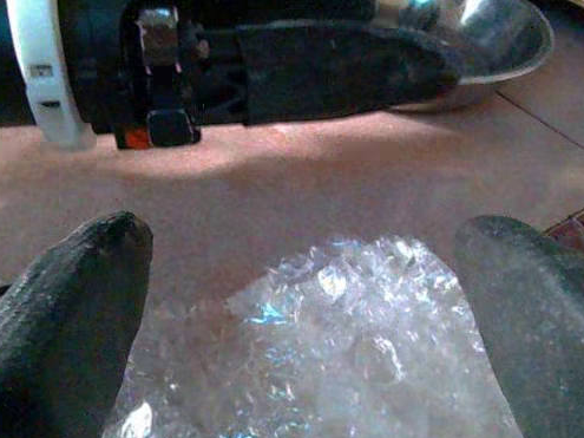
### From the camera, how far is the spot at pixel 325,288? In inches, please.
About 5.0in.

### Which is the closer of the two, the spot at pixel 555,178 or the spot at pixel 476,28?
The spot at pixel 555,178.

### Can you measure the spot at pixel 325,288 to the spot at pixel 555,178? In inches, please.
About 5.8in.

